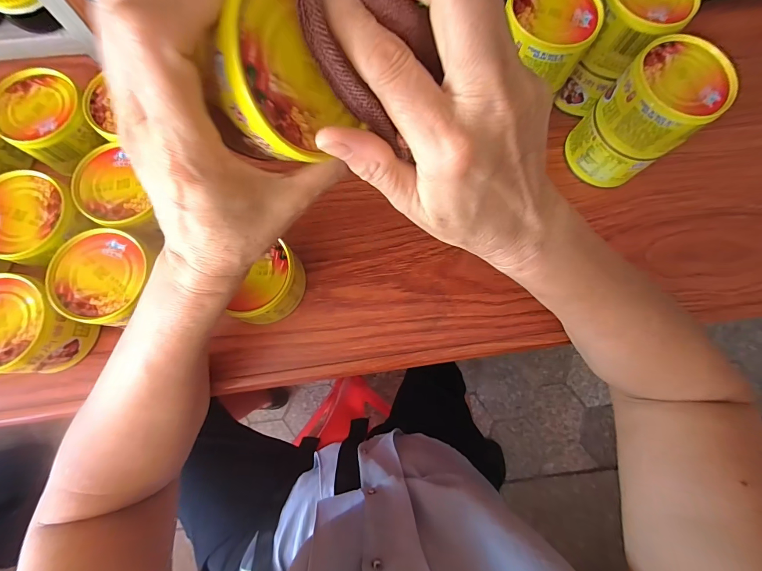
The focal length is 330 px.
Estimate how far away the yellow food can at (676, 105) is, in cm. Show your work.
Opposite edges: (614, 148), (717, 47)
Physical size ~ 11.5 cm
Apparent size = sqrt((717 - 614)**2 + (148 - 47)**2) = 144 px
Distance = focal length * physical size / apparent size = 330 * 11.5 / 144 = 26.4 cm
